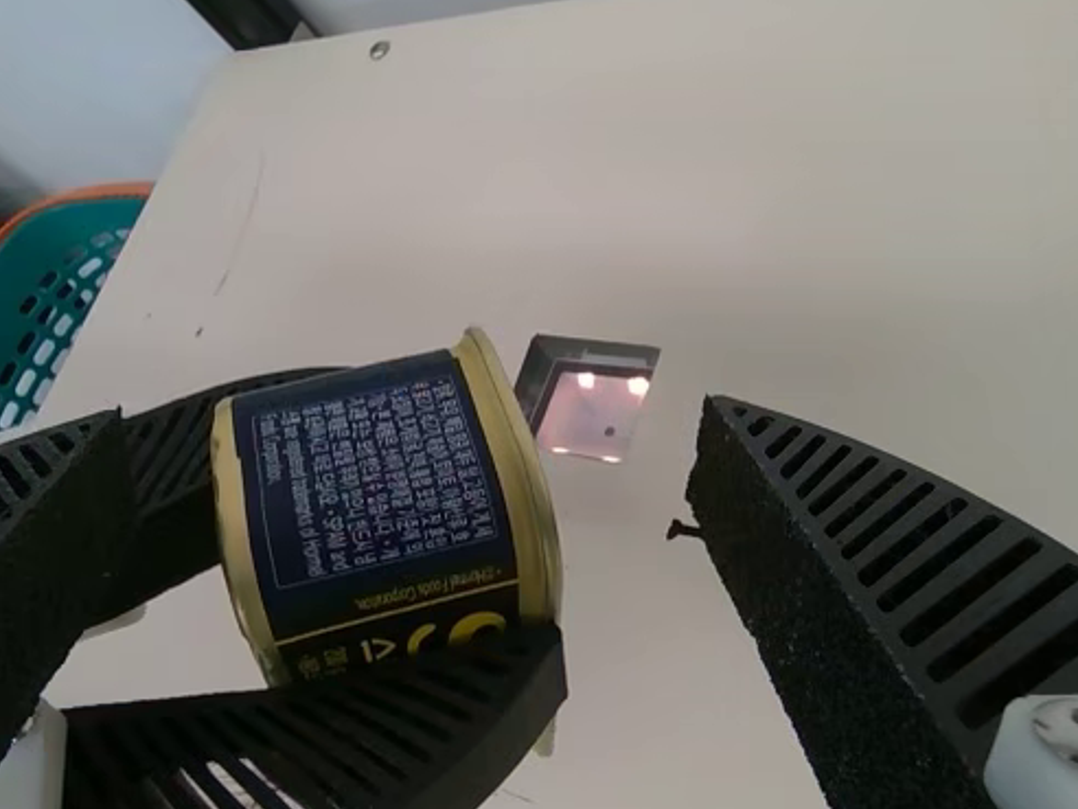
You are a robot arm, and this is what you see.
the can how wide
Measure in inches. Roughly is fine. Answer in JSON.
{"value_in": 2}
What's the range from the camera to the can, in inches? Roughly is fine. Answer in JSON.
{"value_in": 5}
